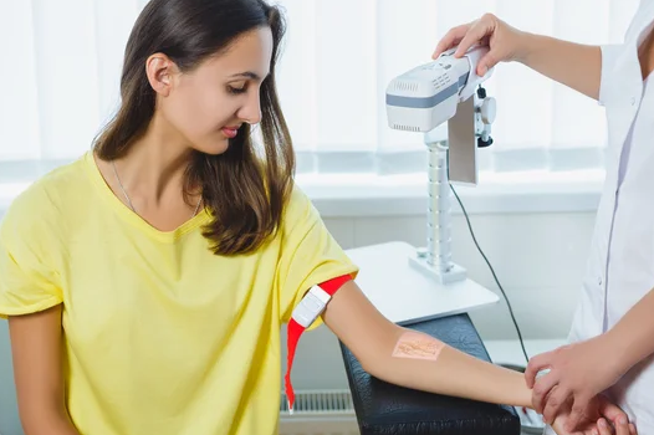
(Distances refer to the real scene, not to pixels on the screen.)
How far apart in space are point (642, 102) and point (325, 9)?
1015mm

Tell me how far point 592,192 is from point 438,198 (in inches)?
22.2

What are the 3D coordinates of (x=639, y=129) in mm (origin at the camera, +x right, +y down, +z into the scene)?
(380, -107, 1159)

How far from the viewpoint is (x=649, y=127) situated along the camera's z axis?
114 cm

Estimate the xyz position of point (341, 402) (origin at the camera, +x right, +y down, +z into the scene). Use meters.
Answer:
(0.03, 0.42, 2.15)

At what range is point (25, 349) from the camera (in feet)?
4.51

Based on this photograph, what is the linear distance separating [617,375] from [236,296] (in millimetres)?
571

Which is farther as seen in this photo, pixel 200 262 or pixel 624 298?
pixel 200 262

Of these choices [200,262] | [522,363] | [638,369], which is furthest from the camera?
[522,363]

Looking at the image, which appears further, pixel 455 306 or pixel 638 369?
pixel 455 306

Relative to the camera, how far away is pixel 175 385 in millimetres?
1432

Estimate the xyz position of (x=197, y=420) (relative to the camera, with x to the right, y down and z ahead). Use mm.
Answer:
(-199, 312, 1452)

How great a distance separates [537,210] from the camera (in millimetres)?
2132

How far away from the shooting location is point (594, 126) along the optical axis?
214cm

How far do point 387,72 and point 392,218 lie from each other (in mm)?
324

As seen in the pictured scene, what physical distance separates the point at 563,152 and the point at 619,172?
0.98 meters

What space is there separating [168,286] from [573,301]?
1136 millimetres

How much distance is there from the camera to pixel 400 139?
2138 mm

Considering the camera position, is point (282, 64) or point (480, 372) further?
point (282, 64)

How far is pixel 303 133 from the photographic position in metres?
2.13

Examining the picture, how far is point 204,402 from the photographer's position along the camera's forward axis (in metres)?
1.46

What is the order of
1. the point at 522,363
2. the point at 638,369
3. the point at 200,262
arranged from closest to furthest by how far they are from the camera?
1. the point at 638,369
2. the point at 200,262
3. the point at 522,363

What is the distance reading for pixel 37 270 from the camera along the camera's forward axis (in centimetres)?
135
